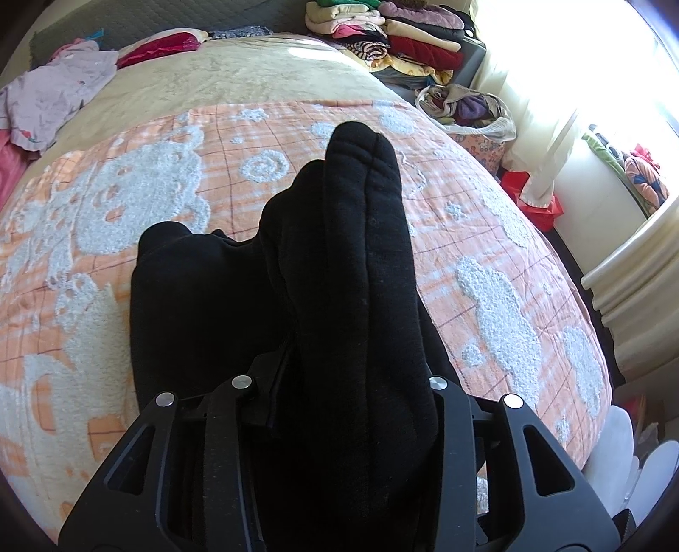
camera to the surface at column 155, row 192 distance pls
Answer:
The depth is 240mm.
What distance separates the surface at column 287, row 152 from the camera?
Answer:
The camera is 322mm from the surface at column 287, row 152.
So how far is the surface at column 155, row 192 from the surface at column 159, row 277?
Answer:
Around 149mm, point to point.
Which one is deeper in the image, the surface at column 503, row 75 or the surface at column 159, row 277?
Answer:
The surface at column 503, row 75 is farther.
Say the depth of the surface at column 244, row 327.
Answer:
Around 160mm.
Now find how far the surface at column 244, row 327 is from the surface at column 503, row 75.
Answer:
I'd say 1852mm.
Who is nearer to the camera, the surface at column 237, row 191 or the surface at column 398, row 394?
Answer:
The surface at column 398, row 394 is closest.
